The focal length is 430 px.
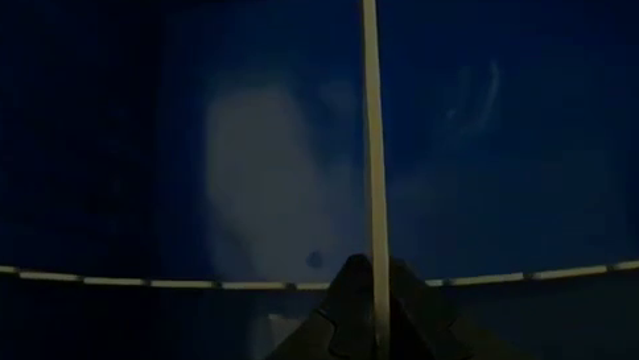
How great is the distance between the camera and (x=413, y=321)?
0.07 metres

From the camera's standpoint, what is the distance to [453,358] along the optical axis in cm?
5.7

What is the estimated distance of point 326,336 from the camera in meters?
0.06

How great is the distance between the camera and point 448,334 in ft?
0.21

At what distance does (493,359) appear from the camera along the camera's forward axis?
57 mm

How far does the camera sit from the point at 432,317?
0.229ft

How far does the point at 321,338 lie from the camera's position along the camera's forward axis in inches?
2.51

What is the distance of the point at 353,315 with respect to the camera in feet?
0.23
